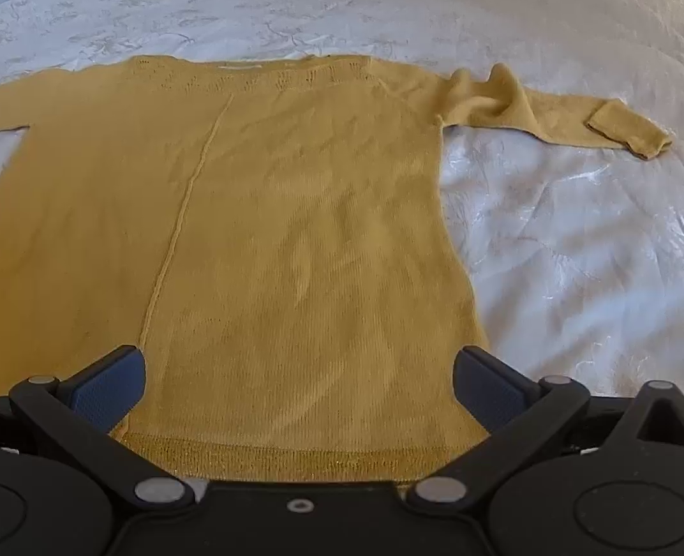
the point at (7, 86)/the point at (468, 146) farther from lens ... point at (7, 86)
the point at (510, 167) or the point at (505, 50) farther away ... point at (505, 50)
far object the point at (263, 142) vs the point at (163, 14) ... point at (163, 14)
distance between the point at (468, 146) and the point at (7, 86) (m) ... 0.556
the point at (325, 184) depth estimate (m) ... 0.340
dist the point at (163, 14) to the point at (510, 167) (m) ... 0.579
